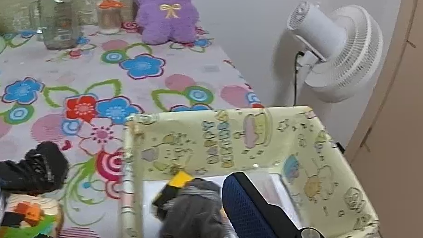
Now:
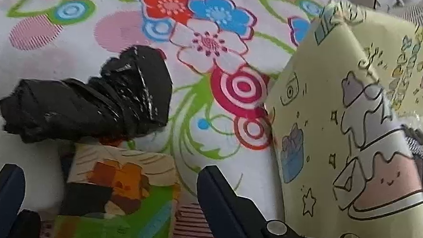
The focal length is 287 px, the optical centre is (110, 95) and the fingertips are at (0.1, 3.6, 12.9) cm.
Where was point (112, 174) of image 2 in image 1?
[26, 208]
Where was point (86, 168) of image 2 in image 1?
[13, 205]
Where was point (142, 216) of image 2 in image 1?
[39, 229]
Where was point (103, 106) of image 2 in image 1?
[23, 175]
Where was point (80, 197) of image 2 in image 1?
[9, 218]
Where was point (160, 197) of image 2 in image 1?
[49, 220]
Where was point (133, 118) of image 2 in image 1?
[40, 181]
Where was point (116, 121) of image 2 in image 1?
[30, 183]
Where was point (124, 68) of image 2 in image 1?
[36, 155]
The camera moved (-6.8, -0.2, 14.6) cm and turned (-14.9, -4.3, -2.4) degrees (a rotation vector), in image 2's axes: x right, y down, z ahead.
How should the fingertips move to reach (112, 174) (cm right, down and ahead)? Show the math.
Same point in image 1: (26, 208)
Lens distortion: too large to triangulate
Estimated depth: about 14.3 cm
Right of the camera: about 0.1 cm
Down from the camera: about 4.1 cm
Offset = (right, down, depth) - fingertips = (0.1, 4.1, 14.3) - (0.1, 3.6, 12.9) = (0.0, 0.5, 1.4) cm
Between the fingers? maybe
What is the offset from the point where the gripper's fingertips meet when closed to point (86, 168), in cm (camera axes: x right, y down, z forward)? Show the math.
Same point in image 1: (13, 205)
Lens distortion: too large to triangulate
Estimated depth: about 14.4 cm
Right of the camera = (x - centre x) * depth / focal length = (86 - 110) * 14.4 / 287 = -1.2 cm
Down from the camera = (y - centre y) * depth / focal length = (168 - 95) * 14.4 / 287 = 3.7 cm
Offset = (right, down, depth) - fingertips = (-1.2, 3.7, 14.4) - (0.1, 3.6, 12.9) = (-1.3, 0.1, 1.5) cm
Between the fingers? maybe
